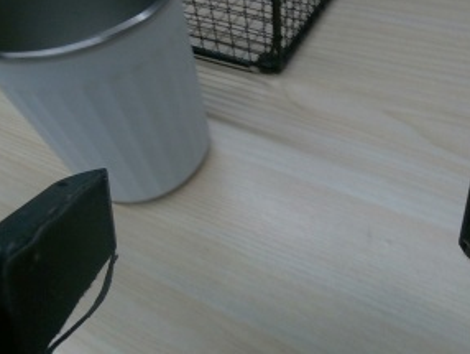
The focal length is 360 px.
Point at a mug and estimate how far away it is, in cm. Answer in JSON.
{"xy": [89, 74], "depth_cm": 12.7}
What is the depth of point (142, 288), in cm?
16.7
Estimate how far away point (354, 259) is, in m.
0.17
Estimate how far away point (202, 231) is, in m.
0.18
